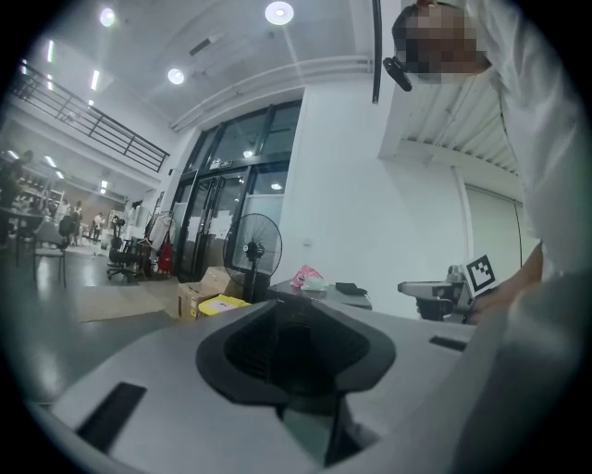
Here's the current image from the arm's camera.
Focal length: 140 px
For the point at x=254, y=238 and the point at x=184, y=197, which is farther from the camera?
In this photo, of the point at x=254, y=238 and the point at x=184, y=197, the more distant one is the point at x=184, y=197.
For the point at x=276, y=263 and the point at x=215, y=218, which is farther from the camera?
In this photo, of the point at x=276, y=263 and the point at x=215, y=218, the more distant one is the point at x=215, y=218.
For the point at x=249, y=126 and the point at x=277, y=200, which is farther from the camera?
In this photo, of the point at x=249, y=126 and the point at x=277, y=200, the more distant one is the point at x=249, y=126.
how far away is the point at x=184, y=197 from the point at x=276, y=263
As the crow flies, the point at x=276, y=263 to the point at x=184, y=197 is 11.0 ft.
From the point at x=215, y=218, how far is the point at x=254, y=238?
From the point at x=215, y=218 to the point at x=254, y=238 it is 3.4 ft.
Distance of the point at x=204, y=169 from the lens?
The z-distance from the camera to the point at x=204, y=169 is 9.3 ft.
How much is the distance from the point at x=249, y=126 to the point at x=277, y=200?
The distance from the point at x=249, y=126 to the point at x=277, y=200 is 8.3 ft.
